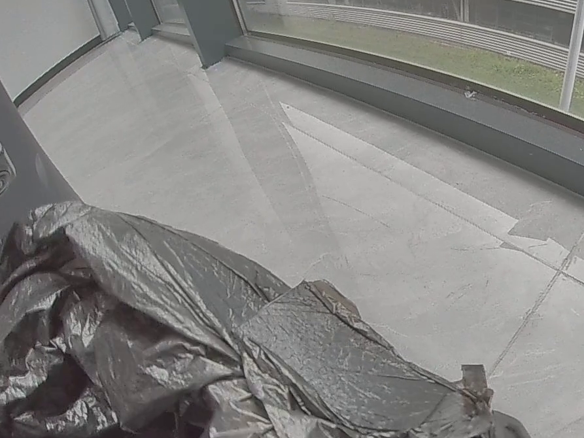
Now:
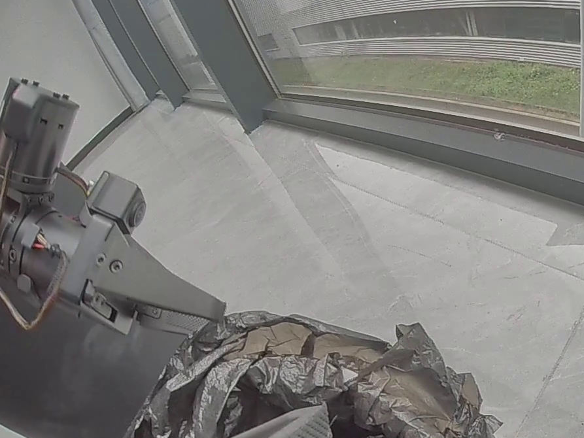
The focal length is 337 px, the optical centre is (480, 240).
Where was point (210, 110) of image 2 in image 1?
[175, 43]
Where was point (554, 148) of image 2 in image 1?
[529, 116]
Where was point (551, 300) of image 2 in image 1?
[502, 281]
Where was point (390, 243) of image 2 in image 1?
[326, 194]
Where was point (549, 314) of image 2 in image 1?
[497, 297]
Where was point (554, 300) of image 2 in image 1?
[506, 282]
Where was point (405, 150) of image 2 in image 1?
[364, 100]
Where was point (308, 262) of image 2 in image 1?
[231, 205]
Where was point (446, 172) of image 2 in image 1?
[405, 128]
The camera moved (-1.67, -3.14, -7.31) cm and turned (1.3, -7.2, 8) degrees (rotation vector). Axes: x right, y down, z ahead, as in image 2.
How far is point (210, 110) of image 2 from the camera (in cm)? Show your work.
In image 1: (175, 43)
Lens distortion: too large to triangulate
Depth ≈ 130.0 cm
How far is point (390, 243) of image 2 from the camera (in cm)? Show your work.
In image 1: (326, 194)
Lens distortion: too large to triangulate
Depth ≈ 53.6 cm
